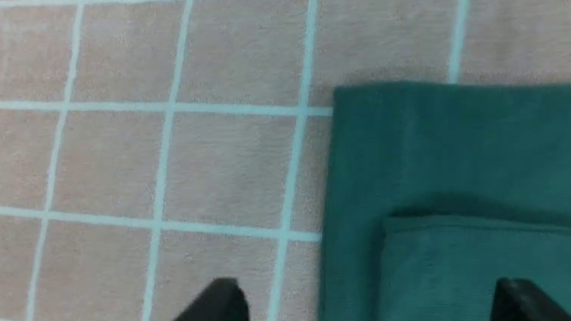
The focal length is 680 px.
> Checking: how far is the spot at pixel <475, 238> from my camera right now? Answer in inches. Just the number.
7.2
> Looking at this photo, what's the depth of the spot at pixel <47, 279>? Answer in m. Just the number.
0.252
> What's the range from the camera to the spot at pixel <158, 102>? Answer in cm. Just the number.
24.0
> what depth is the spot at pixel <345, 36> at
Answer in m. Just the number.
0.210
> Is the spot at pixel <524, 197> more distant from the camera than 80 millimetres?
yes
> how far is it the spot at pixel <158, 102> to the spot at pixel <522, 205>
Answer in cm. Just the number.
12.7
